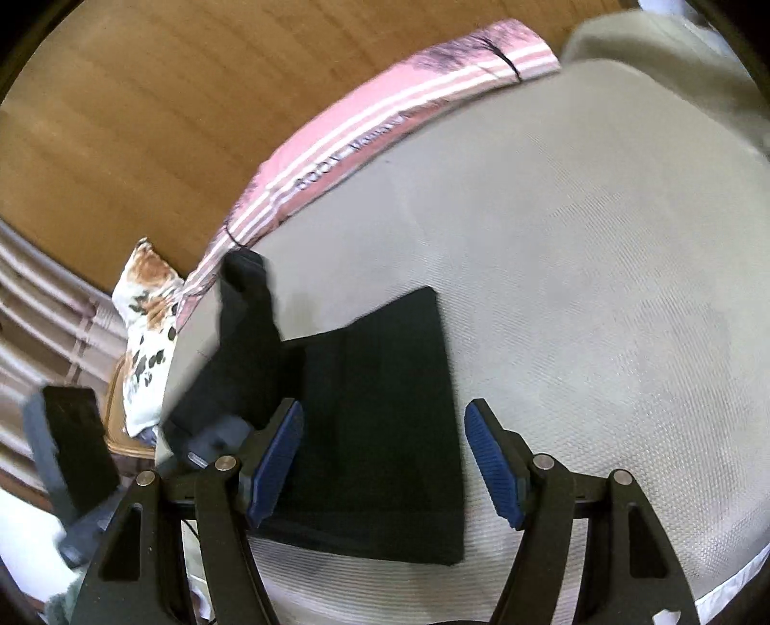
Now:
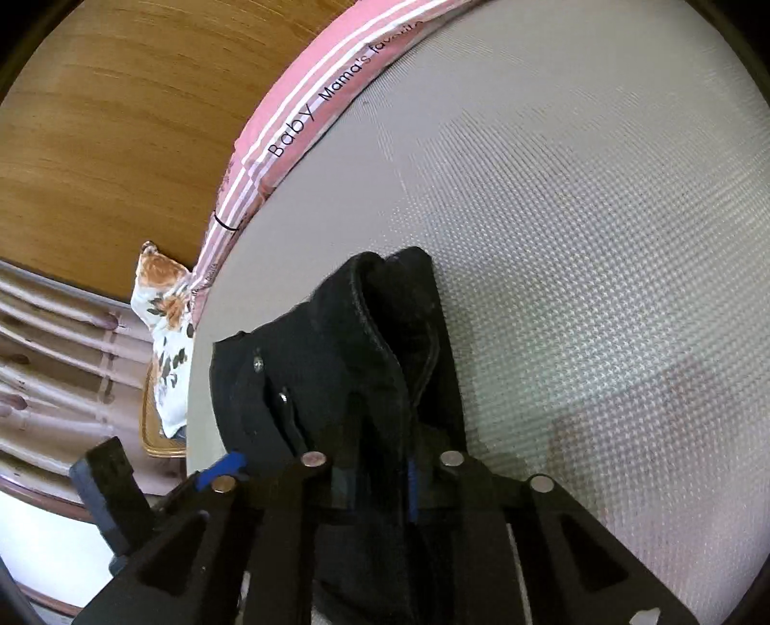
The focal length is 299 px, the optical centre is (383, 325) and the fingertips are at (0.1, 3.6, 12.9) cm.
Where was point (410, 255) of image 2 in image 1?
[428, 293]
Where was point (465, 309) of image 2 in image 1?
[465, 337]
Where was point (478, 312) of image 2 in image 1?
[474, 340]
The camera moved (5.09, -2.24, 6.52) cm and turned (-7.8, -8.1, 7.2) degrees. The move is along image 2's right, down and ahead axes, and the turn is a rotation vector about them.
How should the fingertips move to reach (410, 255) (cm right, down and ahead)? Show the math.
In image 1: (428, 293)
Lens distortion: small
Without the rotation = (428, 293) rotated by (7.8, 8.1, -7.2) degrees = (467, 241)
Parallax in x = 467 - 410 = 57 px
Pixels from centre = 467 - 383 = 84 px
Depth = (focal length * move right - pixels from centre * move ahead) / parallax = (299 * 5.09 - 84 * 6.52) / 57 = (1521.91 - 547.68) / 57 = 974.23 / 57 = 17.1 cm
Right of the camera = (x - centre x) * depth / focal length = (410 - 383) * 17.1 / 299 = 1.5 cm
Down from the camera = (y - centre y) * depth / focal length = (255 - 325) * 17.1 / 299 = -4.0 cm
From the fingertips = (right, down, depth) - fingertips = (1.5, -4.0, 17.1) - (0.1, 3.6, 12.9) = (1.4, -7.6, 4.2) cm
Between the fingers? no
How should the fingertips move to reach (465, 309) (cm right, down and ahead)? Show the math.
In image 1: (465, 337)
Lens distortion: small
Without the rotation = (465, 337) rotated by (7.8, 8.1, -7.2) degrees = (512, 282)
Parallax in x = 512 - 465 = 47 px
Pixels from centre = 512 - 383 = 129 px
Depth = (focal length * move right - pixels from centre * move ahead) / parallax = (299 * 5.09 - 129 * 6.52) / 47 = (1521.91 - 841.08) / 47 = 680.83 / 47 = 14.5 cm
Right of the camera ~ 4.1 cm
Down from the camera ~ -0.8 cm
From the fingertips = (right, down, depth) - fingertips = (4.1, -0.8, 14.5) - (0.1, 3.6, 12.9) = (4.0, -4.4, 1.6) cm
Between the fingers? no
